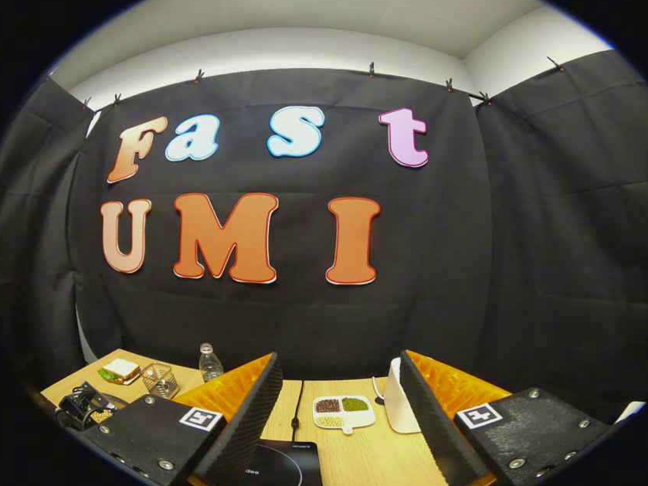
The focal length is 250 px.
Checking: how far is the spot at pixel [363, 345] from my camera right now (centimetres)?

73.4

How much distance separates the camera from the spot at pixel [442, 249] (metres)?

0.761

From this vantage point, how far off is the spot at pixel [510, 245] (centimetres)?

73.4

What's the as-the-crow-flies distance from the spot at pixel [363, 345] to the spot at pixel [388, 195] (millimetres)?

555

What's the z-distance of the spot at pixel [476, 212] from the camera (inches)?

30.6

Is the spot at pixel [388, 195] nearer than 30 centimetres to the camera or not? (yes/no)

No.

